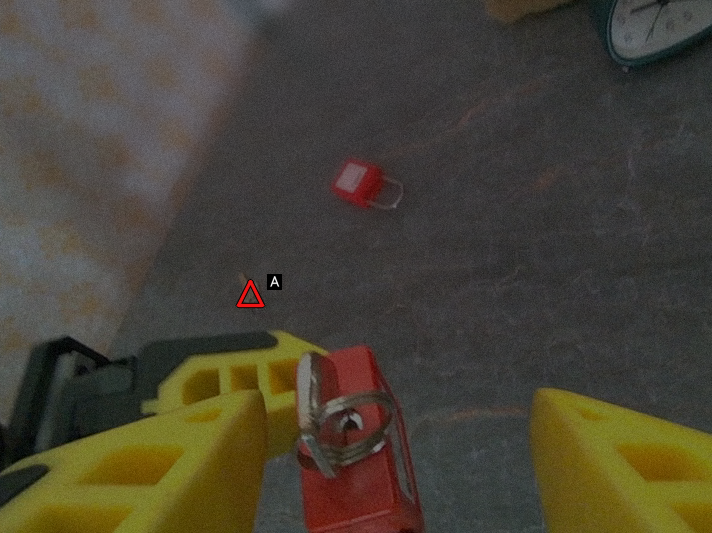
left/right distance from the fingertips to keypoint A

153 millimetres left

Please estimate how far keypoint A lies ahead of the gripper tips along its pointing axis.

363 millimetres

